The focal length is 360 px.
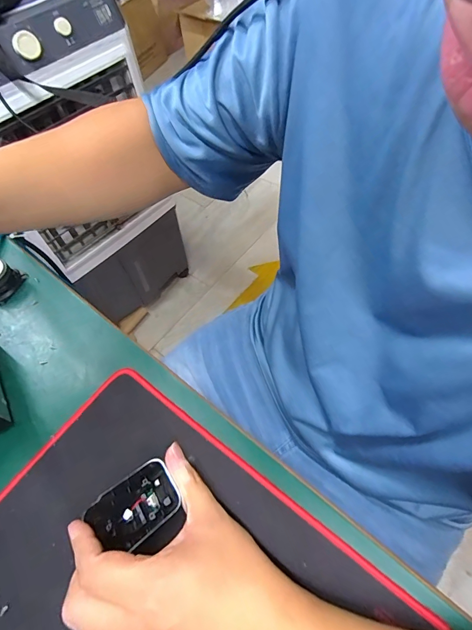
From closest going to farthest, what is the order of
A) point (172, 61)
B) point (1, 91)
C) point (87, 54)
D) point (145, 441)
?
1. point (145, 441)
2. point (1, 91)
3. point (87, 54)
4. point (172, 61)

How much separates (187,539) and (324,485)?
9.47 inches

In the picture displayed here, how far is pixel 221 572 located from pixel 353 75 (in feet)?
1.084

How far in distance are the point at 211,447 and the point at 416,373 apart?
0.192 m

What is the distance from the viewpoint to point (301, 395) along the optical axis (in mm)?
402

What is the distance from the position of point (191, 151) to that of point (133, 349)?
0.239 metres

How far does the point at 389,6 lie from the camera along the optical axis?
19.7 centimetres

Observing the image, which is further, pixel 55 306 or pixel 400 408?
pixel 55 306

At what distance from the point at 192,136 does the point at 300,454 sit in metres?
0.391

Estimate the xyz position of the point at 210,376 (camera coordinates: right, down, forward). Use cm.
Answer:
(-3.8, 8.9, 53.7)

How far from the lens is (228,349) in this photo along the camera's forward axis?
1.796 feet

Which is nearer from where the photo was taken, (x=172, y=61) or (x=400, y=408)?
(x=400, y=408)

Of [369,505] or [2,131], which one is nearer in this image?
[369,505]

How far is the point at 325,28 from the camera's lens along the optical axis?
221 mm

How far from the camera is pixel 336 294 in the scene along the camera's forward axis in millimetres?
322

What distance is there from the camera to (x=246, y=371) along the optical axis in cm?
53.0

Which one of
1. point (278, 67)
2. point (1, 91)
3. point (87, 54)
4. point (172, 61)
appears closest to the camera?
point (278, 67)

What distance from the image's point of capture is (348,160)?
254 mm

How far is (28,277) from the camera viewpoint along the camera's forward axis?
1.489ft

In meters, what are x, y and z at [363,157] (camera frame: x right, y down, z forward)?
(0.089, -0.110, 0.245)

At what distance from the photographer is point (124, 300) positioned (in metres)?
1.125

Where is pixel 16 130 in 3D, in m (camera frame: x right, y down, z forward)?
(-0.390, -0.327, 0.615)

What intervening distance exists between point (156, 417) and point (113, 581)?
0.149m
